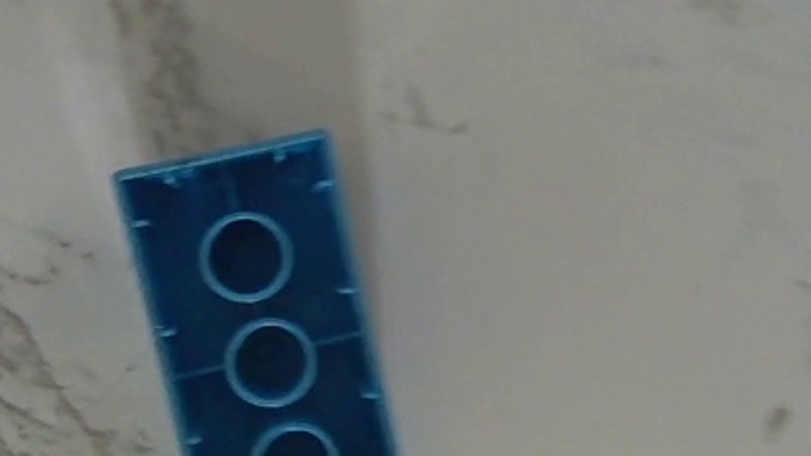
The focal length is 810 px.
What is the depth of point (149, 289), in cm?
11.4
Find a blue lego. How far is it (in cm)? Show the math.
Location: (238, 230)
Opposite edges: (168, 383), (368, 334)
Span in pixels = √((368 - 168)² + (383 - 334)²) = 206 px
Physical span ≈ 3.0 cm
Distance from the camera = focal length × physical span / span in pixels = 810 × 3.0 / 206 = 11.8 cm
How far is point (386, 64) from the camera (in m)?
0.14
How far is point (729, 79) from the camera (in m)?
0.15
